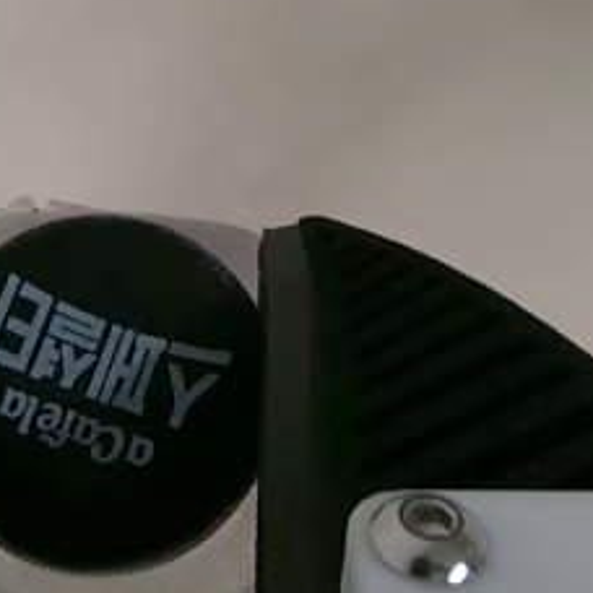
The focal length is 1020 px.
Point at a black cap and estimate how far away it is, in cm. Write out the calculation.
Location: (97, 388)
Opposite edges: (93, 217), (93, 570)
Span in pixels = 570 - 217 = 353 px
Real span ≈ 3.8 cm
Depth = focal length · real span / span in pixels = 1020 · 3.8 / 353 = 11.0 cm
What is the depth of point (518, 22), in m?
0.400
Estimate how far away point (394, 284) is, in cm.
10.8
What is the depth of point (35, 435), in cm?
10.8
